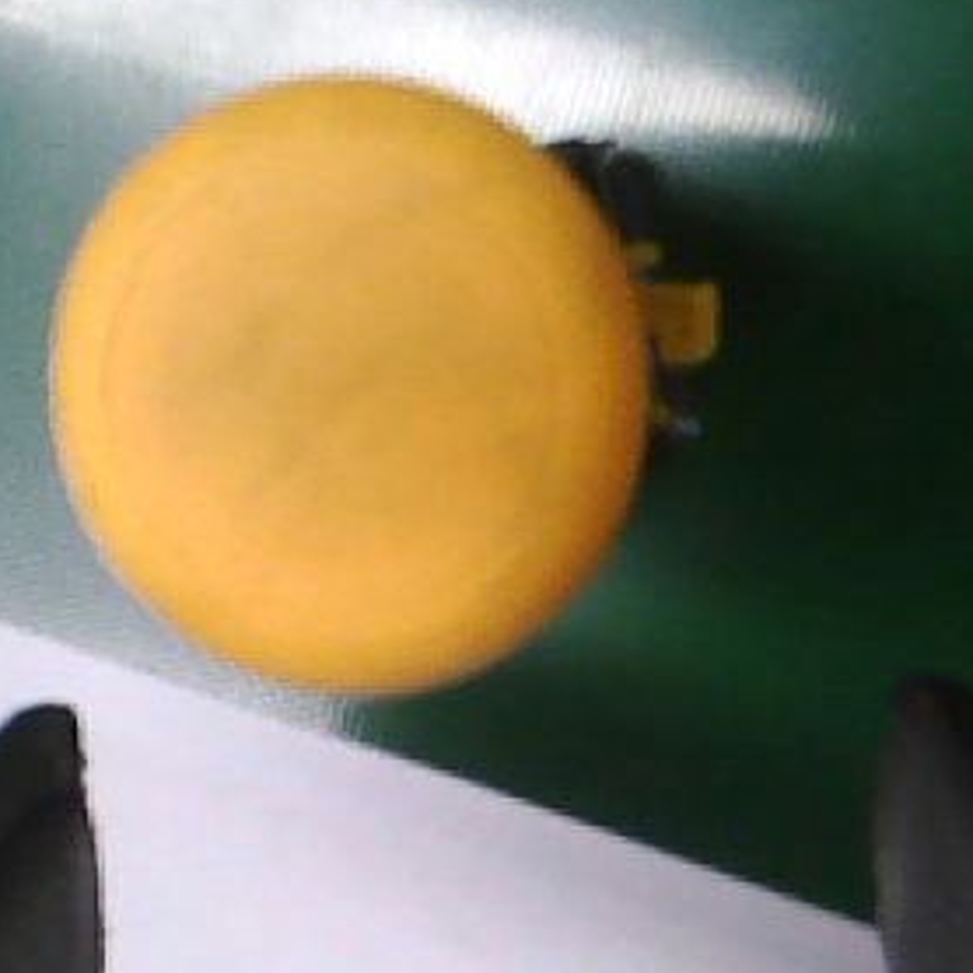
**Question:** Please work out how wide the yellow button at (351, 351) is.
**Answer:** Close to 3 centimetres.

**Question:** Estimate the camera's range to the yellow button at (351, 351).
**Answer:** Looks like 9 centimetres.

